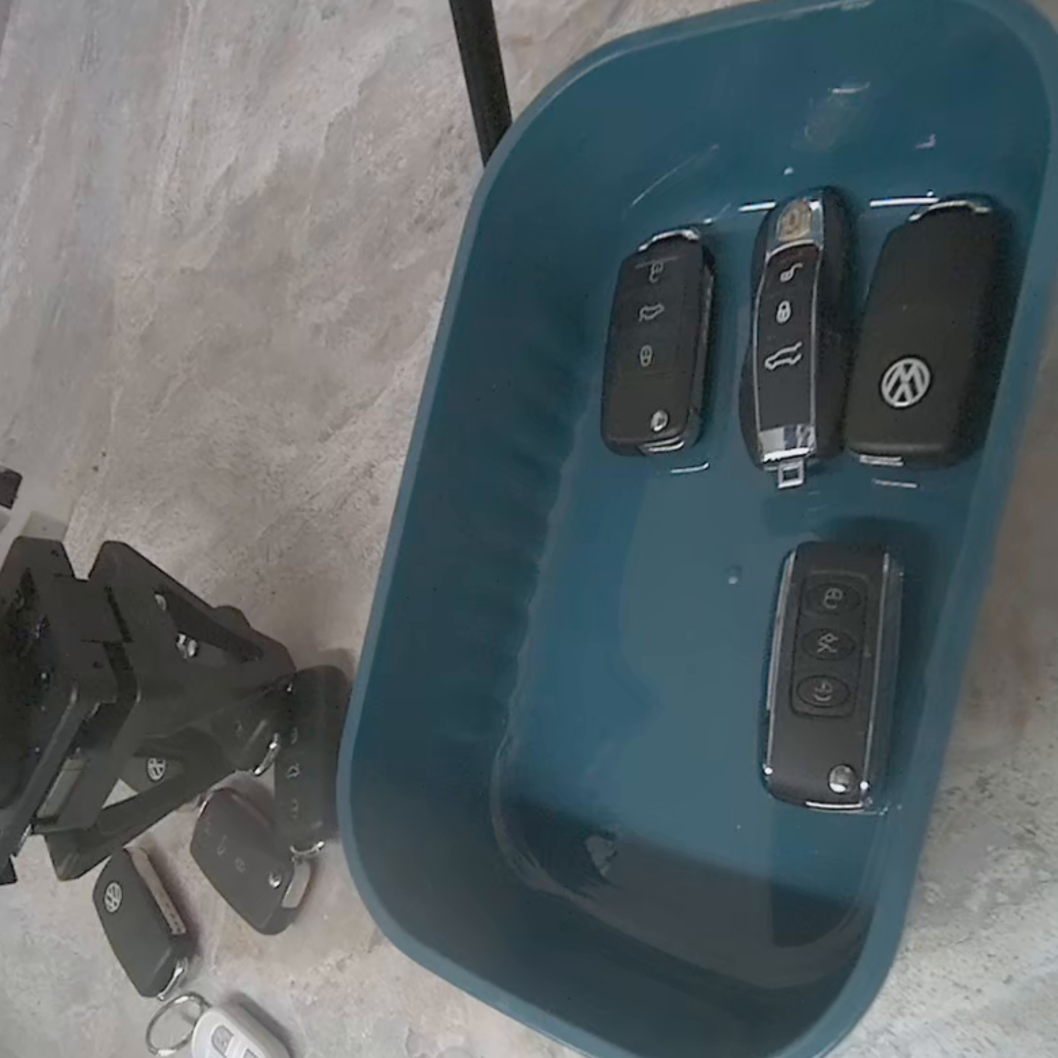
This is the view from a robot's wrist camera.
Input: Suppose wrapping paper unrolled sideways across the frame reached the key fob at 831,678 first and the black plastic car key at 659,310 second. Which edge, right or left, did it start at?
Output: right
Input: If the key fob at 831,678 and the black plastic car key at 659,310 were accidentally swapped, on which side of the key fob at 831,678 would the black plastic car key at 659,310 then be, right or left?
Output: right
